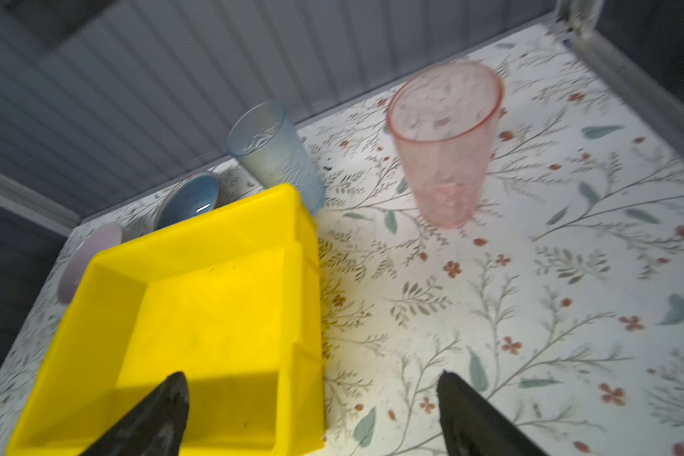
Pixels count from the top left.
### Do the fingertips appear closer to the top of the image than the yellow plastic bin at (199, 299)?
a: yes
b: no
b

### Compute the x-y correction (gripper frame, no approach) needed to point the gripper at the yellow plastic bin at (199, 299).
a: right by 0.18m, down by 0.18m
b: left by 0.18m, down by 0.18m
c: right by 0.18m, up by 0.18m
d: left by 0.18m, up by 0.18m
b

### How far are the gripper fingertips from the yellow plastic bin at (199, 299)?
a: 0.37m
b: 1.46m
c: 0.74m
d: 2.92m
a

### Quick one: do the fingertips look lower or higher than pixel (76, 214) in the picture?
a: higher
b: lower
b

